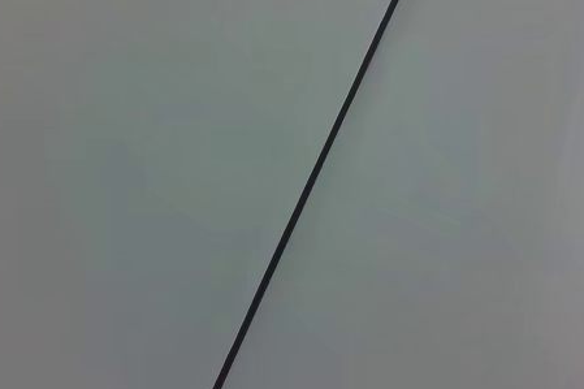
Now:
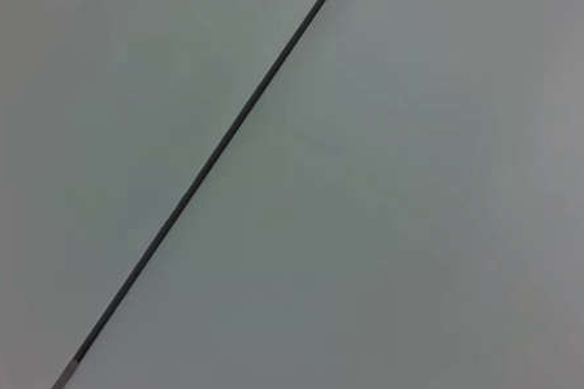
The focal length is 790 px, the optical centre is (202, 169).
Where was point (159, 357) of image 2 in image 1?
out of view
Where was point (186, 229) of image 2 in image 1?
[239, 386]
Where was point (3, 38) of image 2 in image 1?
[38, 231]
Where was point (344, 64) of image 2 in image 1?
[366, 197]
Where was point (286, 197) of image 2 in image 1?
[333, 337]
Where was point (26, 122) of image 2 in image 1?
[70, 308]
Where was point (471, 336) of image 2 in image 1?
out of view
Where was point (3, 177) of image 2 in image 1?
[54, 365]
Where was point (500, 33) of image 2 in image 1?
[512, 143]
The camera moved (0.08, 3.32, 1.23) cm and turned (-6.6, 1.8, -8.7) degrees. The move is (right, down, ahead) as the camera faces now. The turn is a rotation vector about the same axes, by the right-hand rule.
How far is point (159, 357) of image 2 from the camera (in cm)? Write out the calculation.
In image 1: out of view, so can't triangulate
Depth ≈ 38.3 cm
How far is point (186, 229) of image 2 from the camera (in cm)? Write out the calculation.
In image 1: (239, 386)
Lens distortion: small
With the camera's turn undone = (239, 386) rotated by (6.6, -1.8, 8.7) degrees = (188, 292)
Shift in y = 292 − 229 = 63 px
Pixels from centre = 292 − 169 = 123 px
Depth = (focal length × move down − pixels from centre × move ahead) / shift = (790 × 3.32 − 123 × 1.23) / 63 = (2622.8 − 151.29) / 63 = 2471.51 / 63 = 39.2 cm
